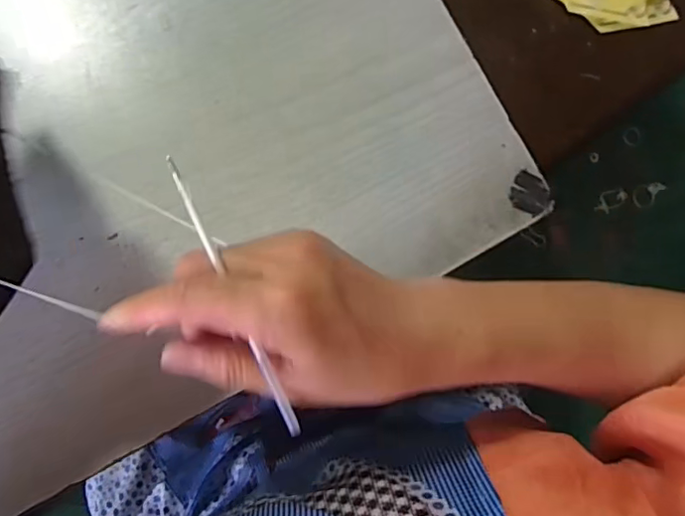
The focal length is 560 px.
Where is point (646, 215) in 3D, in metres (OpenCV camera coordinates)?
(0.680, -0.095, 1.247)

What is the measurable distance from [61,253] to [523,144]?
0.319m

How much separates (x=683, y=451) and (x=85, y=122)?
1.260ft

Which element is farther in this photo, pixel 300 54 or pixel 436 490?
pixel 300 54

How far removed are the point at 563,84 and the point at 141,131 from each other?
304 mm

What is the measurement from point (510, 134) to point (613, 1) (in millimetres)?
135

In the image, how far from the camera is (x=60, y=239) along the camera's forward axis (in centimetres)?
34.7

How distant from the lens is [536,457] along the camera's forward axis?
0.299 meters

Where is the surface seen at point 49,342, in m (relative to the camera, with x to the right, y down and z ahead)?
(-0.183, 0.053, 0.347)

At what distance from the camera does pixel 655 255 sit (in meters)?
1.208

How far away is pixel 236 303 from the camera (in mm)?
224

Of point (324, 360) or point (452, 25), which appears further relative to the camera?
point (452, 25)

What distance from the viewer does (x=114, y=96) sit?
1.183ft

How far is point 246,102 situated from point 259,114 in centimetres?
1.2

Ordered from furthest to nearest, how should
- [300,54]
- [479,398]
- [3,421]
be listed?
[479,398] > [300,54] > [3,421]

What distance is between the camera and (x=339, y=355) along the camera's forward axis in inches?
9.08

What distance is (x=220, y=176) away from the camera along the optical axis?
36.8 centimetres

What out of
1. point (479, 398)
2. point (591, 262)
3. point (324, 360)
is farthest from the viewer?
point (591, 262)

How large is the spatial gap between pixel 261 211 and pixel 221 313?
0.155 meters

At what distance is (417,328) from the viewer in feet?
0.830

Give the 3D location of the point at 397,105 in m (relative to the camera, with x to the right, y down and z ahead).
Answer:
(0.038, -0.105, 0.383)

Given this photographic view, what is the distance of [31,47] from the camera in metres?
0.358

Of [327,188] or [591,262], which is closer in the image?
[327,188]
